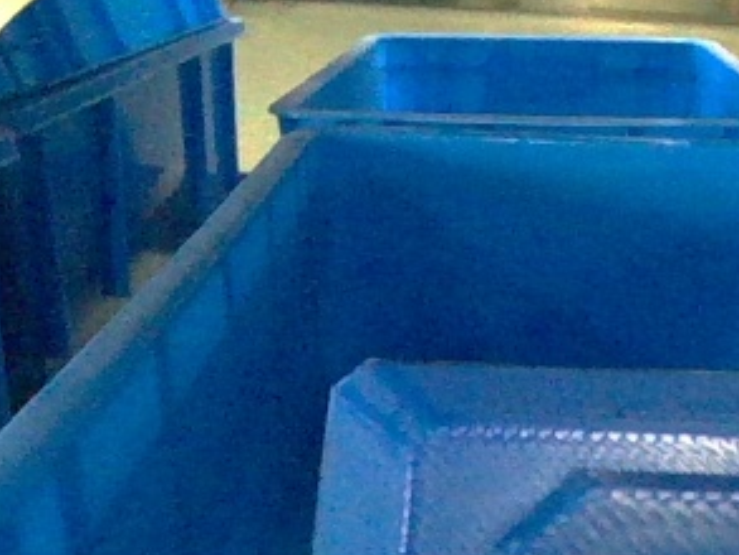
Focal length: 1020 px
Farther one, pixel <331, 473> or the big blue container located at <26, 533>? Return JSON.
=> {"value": "big blue container located at <26, 533>"}
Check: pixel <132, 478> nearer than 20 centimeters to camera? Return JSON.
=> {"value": false}
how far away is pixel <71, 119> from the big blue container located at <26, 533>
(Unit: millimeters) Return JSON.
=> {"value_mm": 475}
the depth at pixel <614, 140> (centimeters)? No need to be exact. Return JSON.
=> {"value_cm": 52}
